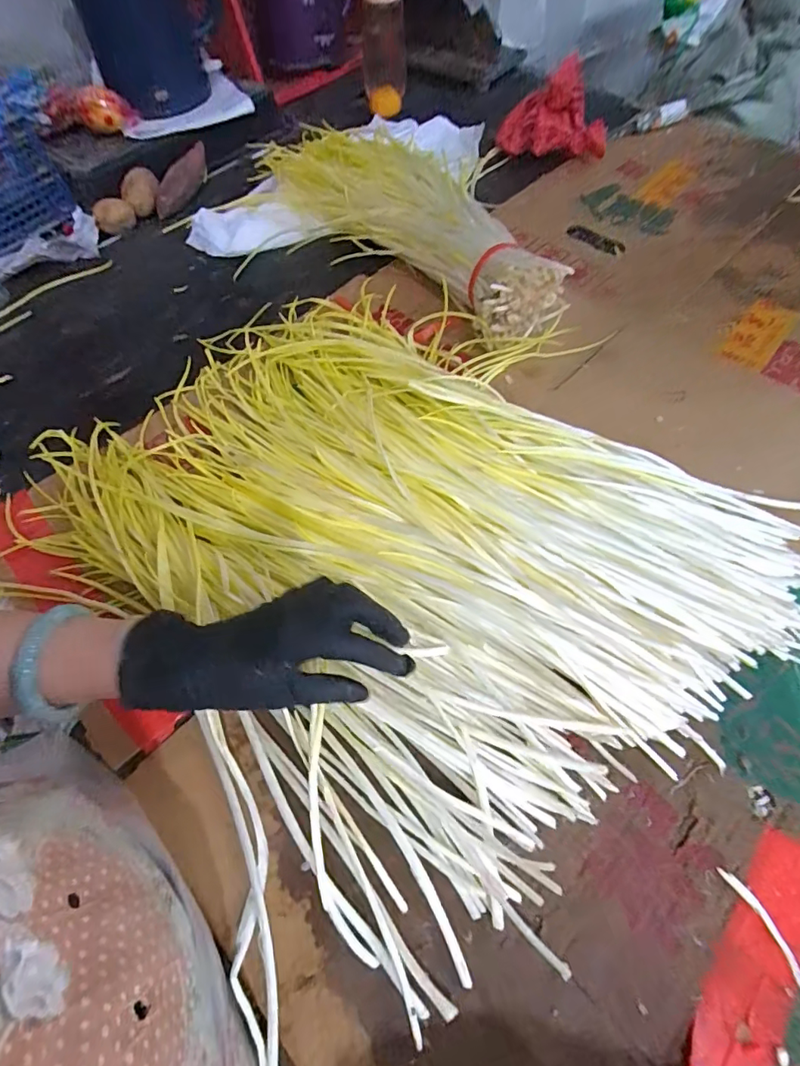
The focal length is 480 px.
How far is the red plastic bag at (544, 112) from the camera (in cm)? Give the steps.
Edge pixels: (495, 135), (606, 134)
Physical size ≈ 16.8 cm
Size in pixels = sqrt((606 - 495)^2 + (135 - 134)^2) = 111 px
Distance = focal length * physical size / size in pixels = 480 * 16.8 / 111 = 72.6 cm
